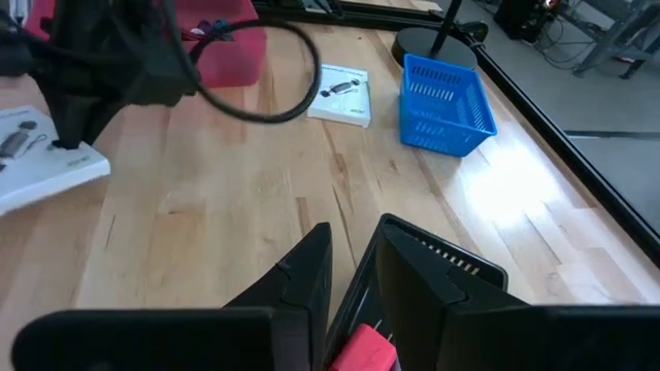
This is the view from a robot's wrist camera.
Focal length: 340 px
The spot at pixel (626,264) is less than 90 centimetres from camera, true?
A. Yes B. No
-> A
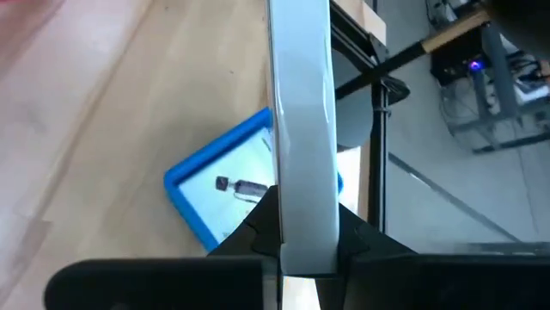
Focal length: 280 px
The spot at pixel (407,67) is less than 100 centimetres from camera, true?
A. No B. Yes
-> A
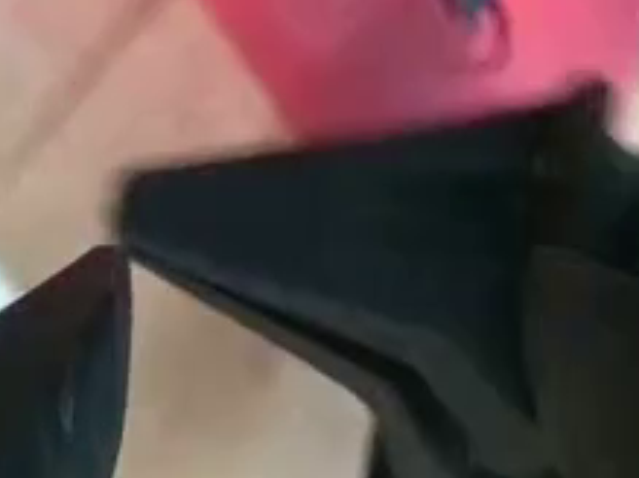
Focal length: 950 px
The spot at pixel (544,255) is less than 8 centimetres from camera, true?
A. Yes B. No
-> B
